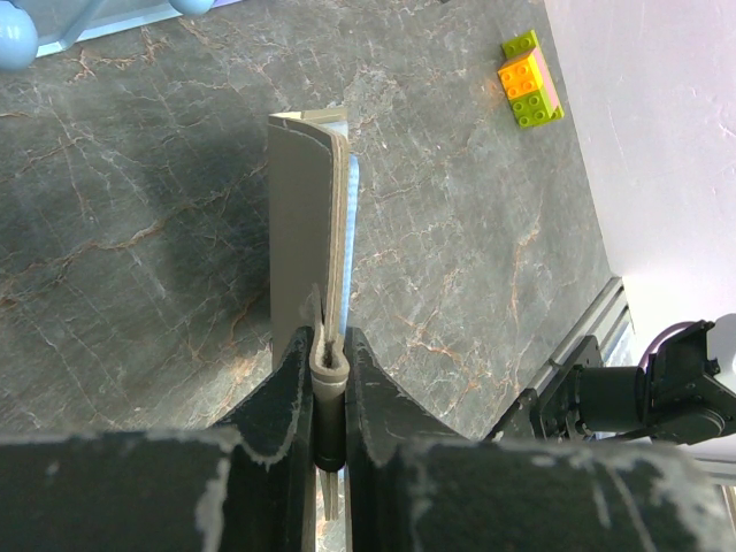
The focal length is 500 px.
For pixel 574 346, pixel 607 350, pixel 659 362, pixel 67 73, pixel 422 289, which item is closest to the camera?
pixel 67 73

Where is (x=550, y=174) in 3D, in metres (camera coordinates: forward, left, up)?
(0.578, -0.206, 0.116)

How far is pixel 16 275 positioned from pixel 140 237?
4.6cm

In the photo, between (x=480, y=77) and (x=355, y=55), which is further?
(x=480, y=77)

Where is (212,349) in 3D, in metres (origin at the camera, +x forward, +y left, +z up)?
(0.208, 0.067, -0.031)

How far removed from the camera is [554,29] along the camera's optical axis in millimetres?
694

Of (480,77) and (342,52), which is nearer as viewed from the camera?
(342,52)

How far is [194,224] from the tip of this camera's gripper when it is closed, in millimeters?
97

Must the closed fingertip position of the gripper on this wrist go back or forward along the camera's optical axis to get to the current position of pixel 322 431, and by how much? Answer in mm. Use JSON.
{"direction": "back", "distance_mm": 61}

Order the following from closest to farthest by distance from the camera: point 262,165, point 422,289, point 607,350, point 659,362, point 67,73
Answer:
point 67,73 → point 262,165 → point 422,289 → point 659,362 → point 607,350

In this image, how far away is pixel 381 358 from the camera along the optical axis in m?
0.295

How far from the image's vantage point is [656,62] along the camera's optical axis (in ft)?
2.127

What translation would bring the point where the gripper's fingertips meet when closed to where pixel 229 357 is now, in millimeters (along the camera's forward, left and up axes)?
(65, 50, -16)

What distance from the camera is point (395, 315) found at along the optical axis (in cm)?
31.0

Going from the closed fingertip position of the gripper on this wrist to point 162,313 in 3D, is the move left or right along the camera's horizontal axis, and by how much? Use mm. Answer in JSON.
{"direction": "left", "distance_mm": 71}

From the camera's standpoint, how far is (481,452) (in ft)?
0.110

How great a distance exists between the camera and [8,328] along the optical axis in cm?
15.1

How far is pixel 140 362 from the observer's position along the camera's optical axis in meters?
0.183

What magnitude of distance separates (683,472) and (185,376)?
0.190 meters

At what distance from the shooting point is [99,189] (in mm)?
180

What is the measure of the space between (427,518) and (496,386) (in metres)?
0.387

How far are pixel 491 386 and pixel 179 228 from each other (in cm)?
27.9

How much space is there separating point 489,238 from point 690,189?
40.3 centimetres

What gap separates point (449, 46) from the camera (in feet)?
1.397

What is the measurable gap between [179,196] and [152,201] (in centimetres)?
1.3

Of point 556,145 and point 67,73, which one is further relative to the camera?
point 556,145

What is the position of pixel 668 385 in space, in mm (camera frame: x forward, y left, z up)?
(424, -248, -91)
